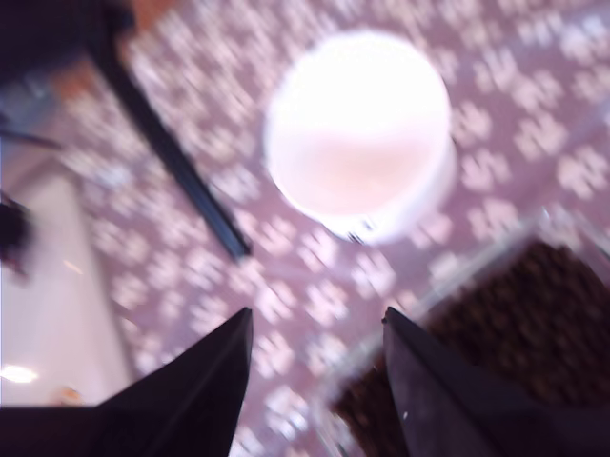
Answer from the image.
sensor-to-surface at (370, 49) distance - 29 cm
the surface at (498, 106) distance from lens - 33 cm
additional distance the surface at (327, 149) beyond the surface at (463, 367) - 24 cm
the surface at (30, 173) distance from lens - 54 cm
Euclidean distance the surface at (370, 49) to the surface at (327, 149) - 8 cm
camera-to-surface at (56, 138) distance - 56 cm
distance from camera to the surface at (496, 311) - 24 cm
